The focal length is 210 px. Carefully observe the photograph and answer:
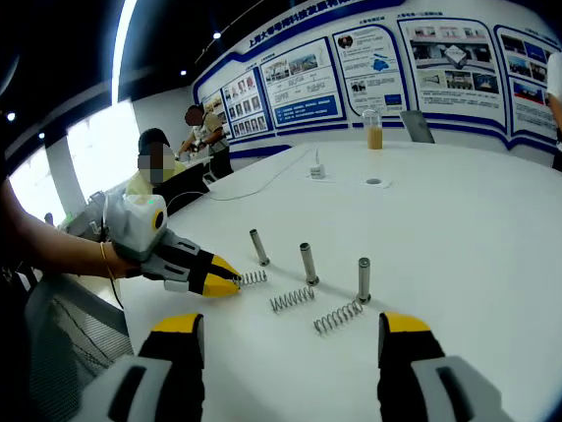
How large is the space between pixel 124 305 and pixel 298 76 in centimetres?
276.9

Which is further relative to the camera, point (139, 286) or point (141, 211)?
point (139, 286)

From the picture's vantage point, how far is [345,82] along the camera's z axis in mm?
1888

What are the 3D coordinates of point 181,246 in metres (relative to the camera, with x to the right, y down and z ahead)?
(-0.140, 0.048, 0.263)

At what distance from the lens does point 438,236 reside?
24.7 cm

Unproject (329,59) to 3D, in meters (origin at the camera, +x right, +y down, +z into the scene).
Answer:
(0.521, -1.729, 1.840)

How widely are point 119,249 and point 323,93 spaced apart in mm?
2534

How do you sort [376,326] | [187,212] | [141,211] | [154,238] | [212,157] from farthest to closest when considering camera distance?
1. [212,157]
2. [187,212]
3. [154,238]
4. [141,211]
5. [376,326]

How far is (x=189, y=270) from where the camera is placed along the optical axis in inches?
9.30

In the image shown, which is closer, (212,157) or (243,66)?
(212,157)

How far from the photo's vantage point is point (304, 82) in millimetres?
2233

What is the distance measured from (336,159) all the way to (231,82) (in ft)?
10.861

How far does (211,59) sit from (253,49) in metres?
1.279

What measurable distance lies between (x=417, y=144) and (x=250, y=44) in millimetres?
2981

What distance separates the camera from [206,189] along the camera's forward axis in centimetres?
78.9

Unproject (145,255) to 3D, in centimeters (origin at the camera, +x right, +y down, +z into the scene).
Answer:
(-16.2, 5.1, 20.5)

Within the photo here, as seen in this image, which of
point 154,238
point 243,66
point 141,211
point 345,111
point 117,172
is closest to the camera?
point 141,211

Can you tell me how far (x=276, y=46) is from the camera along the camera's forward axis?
216.4cm

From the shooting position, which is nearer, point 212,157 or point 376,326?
point 376,326

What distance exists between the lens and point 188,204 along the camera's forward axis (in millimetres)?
722

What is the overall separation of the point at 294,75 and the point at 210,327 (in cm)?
280.5

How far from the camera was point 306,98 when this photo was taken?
7.731 ft

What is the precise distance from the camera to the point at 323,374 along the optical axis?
0.137 metres
